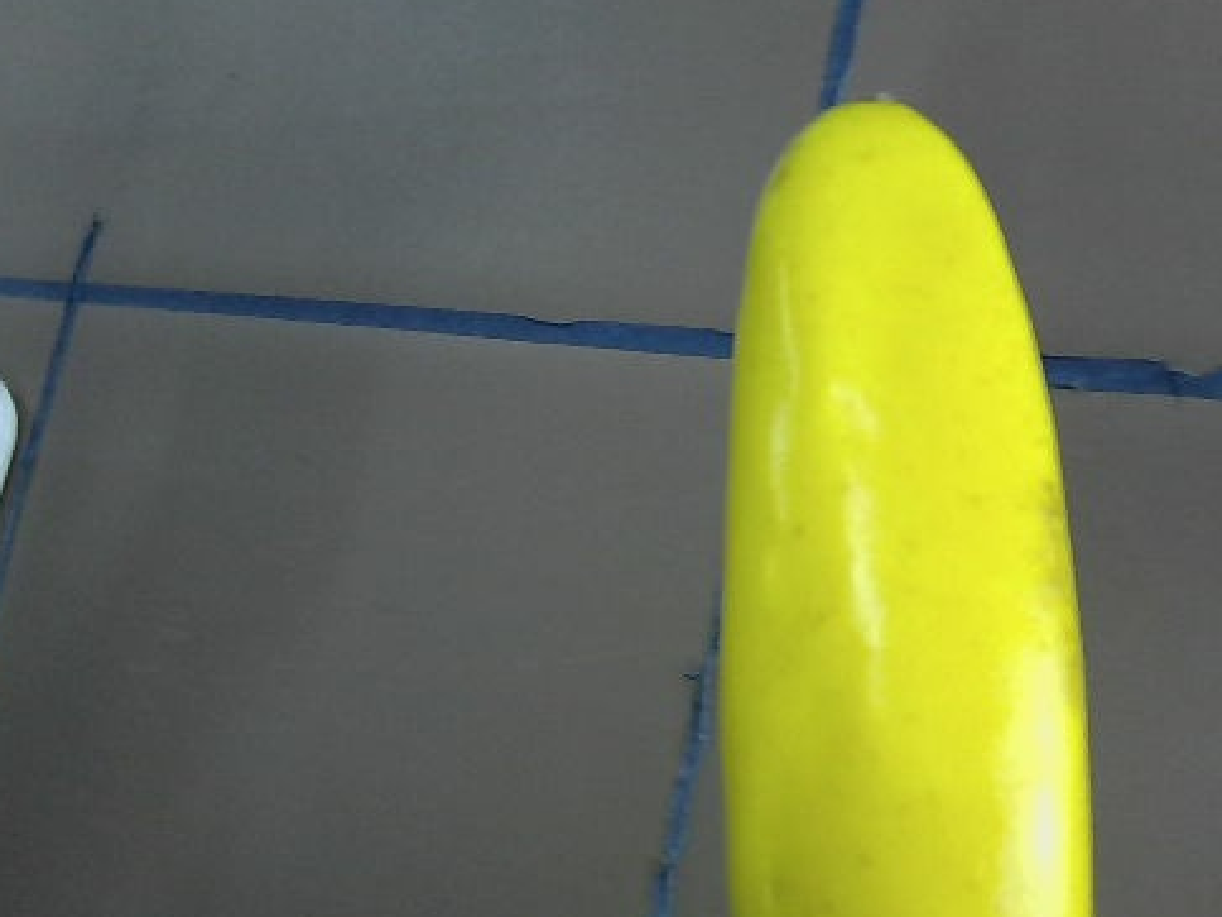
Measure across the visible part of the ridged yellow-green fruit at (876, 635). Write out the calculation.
True size: about 3.8 cm
Edges: (726, 644), (1076, 624)
Size in the image = sqrt((1076 - 726)^2 + (644 - 624)^2) = 351 px
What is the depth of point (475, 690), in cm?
42.3
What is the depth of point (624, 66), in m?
0.44
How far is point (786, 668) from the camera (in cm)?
12.1
